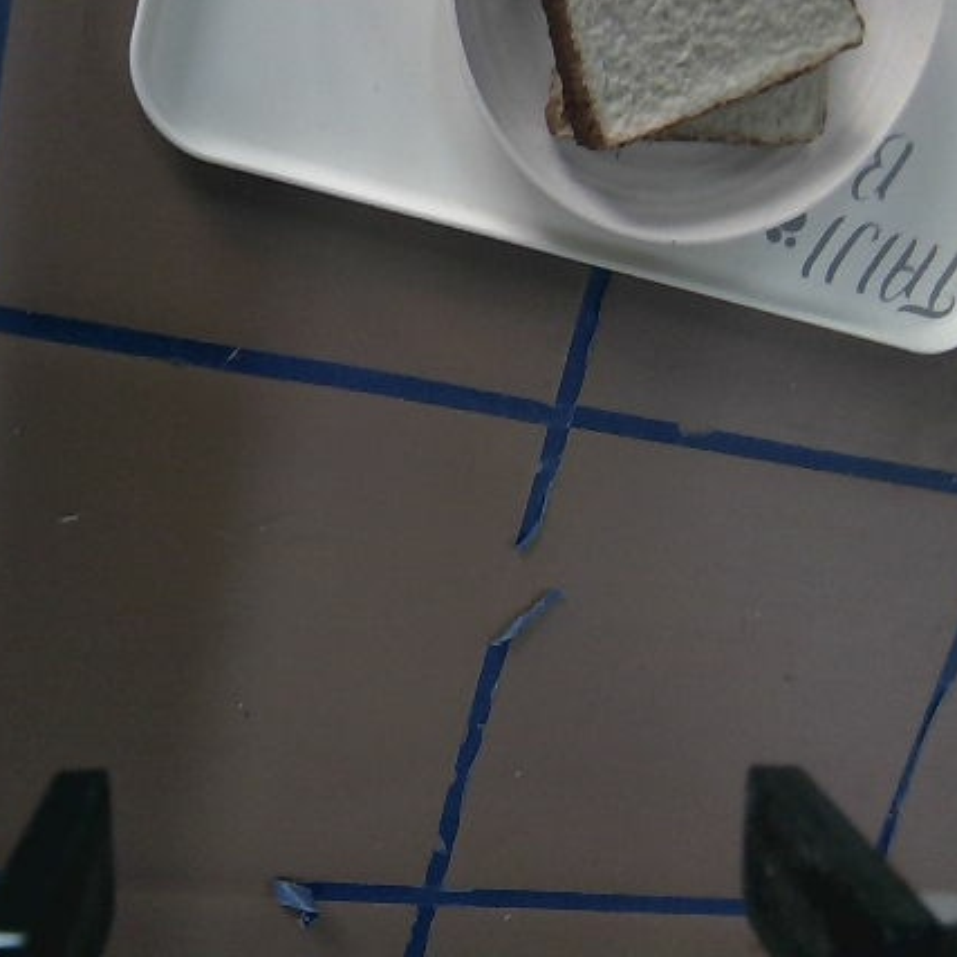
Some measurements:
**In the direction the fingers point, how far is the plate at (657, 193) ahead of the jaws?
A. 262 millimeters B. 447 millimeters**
A

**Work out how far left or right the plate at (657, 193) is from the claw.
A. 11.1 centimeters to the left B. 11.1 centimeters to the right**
B

